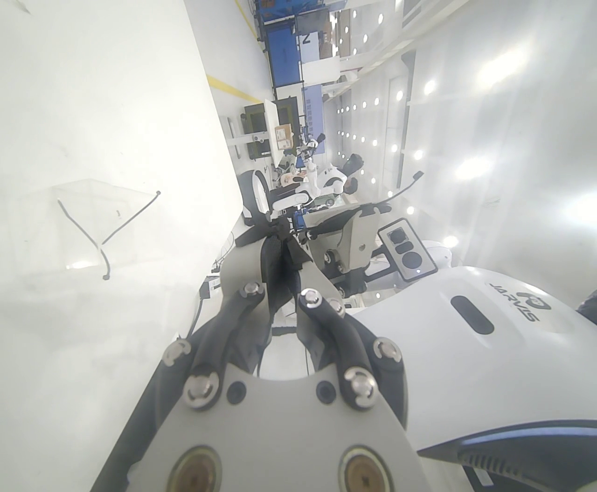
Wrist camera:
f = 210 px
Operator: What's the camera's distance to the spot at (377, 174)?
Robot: roughly 19.8 ft
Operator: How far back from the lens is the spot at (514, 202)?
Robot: roughly 10.8 ft
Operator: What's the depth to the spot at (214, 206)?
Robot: roughly 1.8 ft
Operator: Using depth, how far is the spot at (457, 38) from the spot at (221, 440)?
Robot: roughly 19.5 ft
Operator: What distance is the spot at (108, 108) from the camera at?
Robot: roughly 0.9 ft
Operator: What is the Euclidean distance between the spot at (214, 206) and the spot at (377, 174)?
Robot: roughly 21.2 ft
